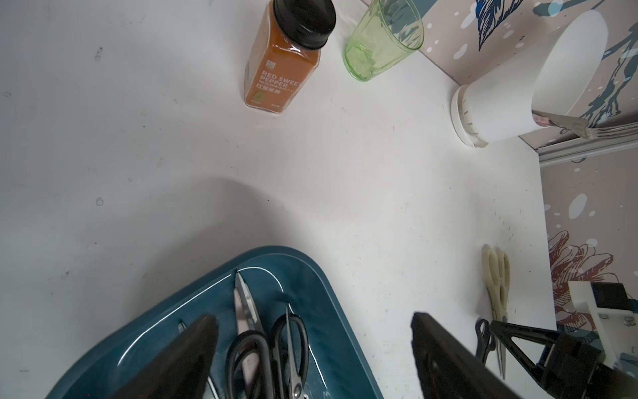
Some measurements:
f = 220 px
Subtracting the depth of the scissors at pixel (289, 348) from that of the surface at (381, 137) gives 139 mm.
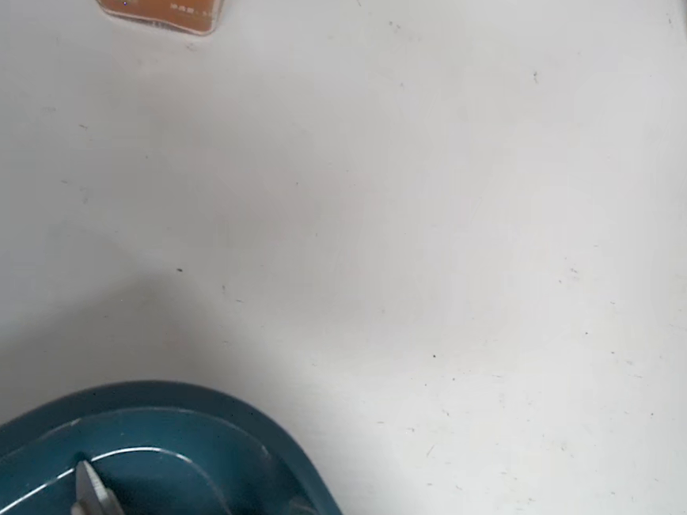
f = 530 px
Subtracting the depth of the surface at (121, 108) from that of the surface at (595, 275) gives 80 mm.
